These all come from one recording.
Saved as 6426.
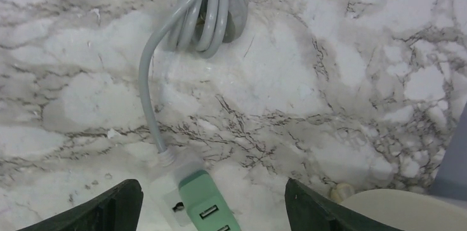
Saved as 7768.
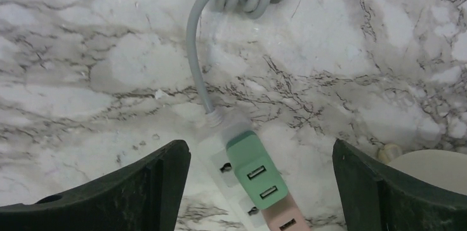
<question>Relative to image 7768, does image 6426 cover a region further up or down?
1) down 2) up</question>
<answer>2</answer>
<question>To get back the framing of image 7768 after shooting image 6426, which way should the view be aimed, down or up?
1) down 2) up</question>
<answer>1</answer>
